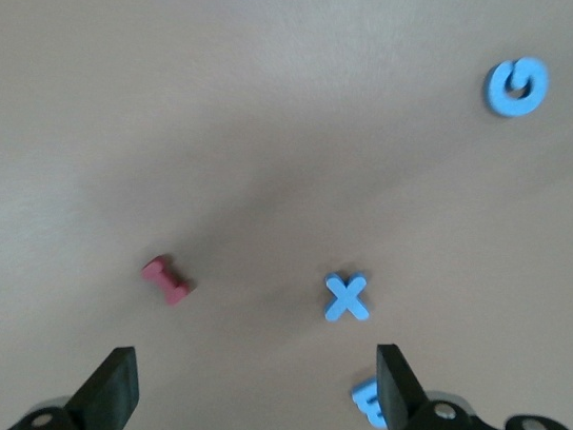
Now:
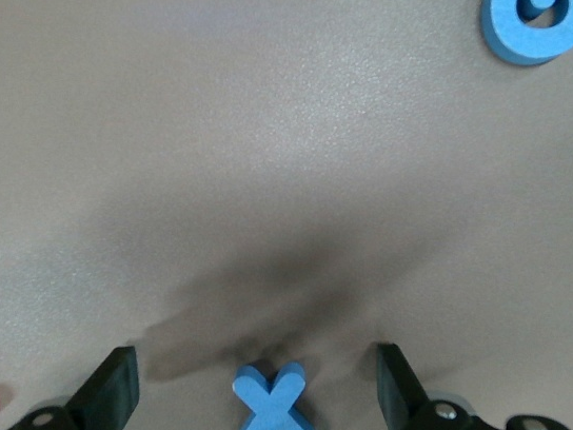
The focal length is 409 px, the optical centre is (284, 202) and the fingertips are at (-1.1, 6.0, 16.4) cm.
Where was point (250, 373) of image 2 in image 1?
[336, 276]
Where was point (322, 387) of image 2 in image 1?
[373, 286]
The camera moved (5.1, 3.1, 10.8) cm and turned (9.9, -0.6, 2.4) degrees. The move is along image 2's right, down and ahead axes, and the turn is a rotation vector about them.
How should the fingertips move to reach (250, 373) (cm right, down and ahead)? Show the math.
In image 1: (336, 276)
Lens distortion: small
Corrected for the turn = (336, 276) rotated by (-9.9, 0.6, -2.4) degrees = (348, 350)
Disparity in x = 348 − 250 = 98 px
Pixels from centre = 348 − 284 = 64 px
Depth = (focal length × move right − pixels from centre × move ahead) / disparity = (409 × 5.1 − 64 × 10.8) / 98 = (2085.9 − 691.2) / 98 = 1394.7 / 98 = 14.2 cm
Right of the camera = (x − centre x) × depth / focal length = (250 − 284) × 14.2 / 409 = -1.2 cm
Down from the camera = (y − centre y) × depth / focal length = (373 − 202) × 14.2 / 409 = 5.9 cm
From the fingertips = (right, down, depth) − fingertips = (-1.2, 5.9, 14.2) − (-1.1, 6.0, 16.4) = (-0.1, -0.1, -2.2) cm
Between the fingers? yes
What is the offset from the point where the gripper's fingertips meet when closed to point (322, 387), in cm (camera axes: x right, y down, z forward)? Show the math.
In image 1: (373, 286)
Lens distortion: small
Corrected for the turn = (373, 286) rotated by (-9.9, 0.6, -2.4) degrees = (387, 359)
Disparity in x = 387 − 322 = 65 px
Pixels from centre = 387 − 284 = 103 px
Depth = (focal length × move right − pixels from centre × move ahead) / disparity = (409 × 5.1 − 103 × 10.8) / 65 = (2085.9 − 1112.4) / 65 = 973.5 / 65 = 15.0 cm
Right of the camera = (x − centre x) × depth / focal length = (322 − 284) × 15.0 / 409 = 1.4 cm
Down from the camera = (y − centre y) × depth / focal length = (387 − 202) × 15.0 / 409 = 6.8 cm
From the fingertips = (right, down, depth) − fingertips = (1.4, 6.8, 15.0) − (-1.1, 6.0, 16.4) = (2.5, 0.8, -1.4) cm
Between the fingers? maybe
